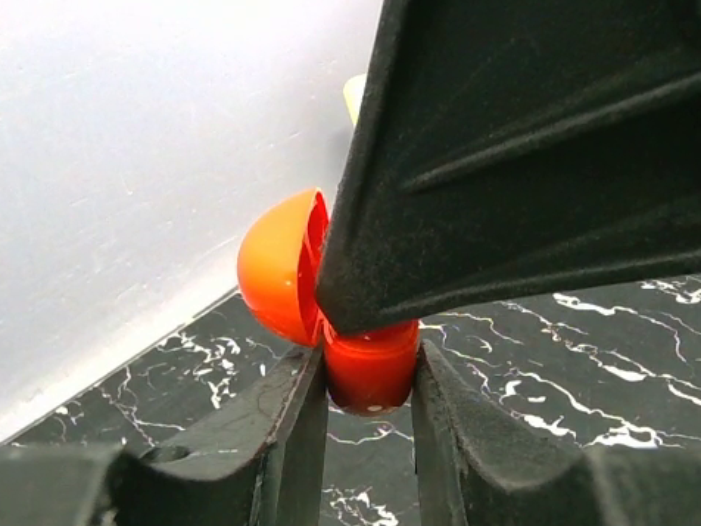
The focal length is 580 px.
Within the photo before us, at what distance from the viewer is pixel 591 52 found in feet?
0.24

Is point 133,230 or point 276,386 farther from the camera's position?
point 133,230

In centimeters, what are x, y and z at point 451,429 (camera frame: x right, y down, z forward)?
(1.5, 2.5, 8.5)

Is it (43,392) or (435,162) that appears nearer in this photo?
(435,162)

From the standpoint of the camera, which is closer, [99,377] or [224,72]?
[99,377]

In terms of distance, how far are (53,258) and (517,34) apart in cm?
51.1

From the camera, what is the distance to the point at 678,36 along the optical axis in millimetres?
69

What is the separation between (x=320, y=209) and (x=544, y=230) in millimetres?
63

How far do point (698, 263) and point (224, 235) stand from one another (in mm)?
573

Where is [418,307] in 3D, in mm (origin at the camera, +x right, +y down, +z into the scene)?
(13, 8, 105)

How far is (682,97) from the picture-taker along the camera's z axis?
6.8 cm

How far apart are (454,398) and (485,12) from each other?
0.199ft

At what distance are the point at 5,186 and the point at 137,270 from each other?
5.24 inches

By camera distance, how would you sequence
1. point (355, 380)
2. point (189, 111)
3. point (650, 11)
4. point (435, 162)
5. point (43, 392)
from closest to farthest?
point (650, 11) < point (435, 162) < point (355, 380) < point (43, 392) < point (189, 111)

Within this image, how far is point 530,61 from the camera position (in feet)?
0.26

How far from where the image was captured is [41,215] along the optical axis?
1.618 ft

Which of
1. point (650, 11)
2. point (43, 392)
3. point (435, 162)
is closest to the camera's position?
point (650, 11)

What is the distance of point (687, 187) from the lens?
0.254 feet

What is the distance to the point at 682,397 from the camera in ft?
1.17

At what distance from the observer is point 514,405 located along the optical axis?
0.39 m

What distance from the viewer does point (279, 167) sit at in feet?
2.13

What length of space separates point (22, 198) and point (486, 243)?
48.3 cm

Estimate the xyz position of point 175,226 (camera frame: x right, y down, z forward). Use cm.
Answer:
(-17.1, -3.6, 57.8)
